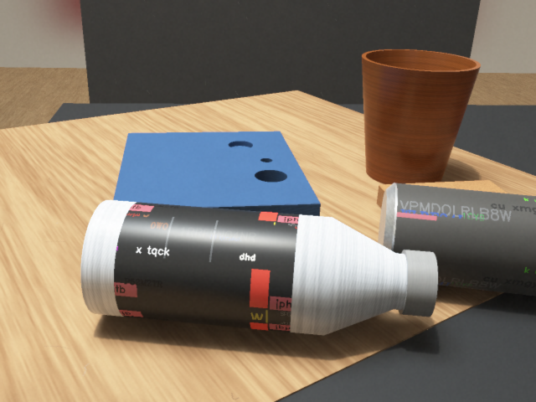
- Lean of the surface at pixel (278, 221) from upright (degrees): 87
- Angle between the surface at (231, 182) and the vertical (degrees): 90
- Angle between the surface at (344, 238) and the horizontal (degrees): 29
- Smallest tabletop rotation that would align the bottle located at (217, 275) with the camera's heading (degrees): 85
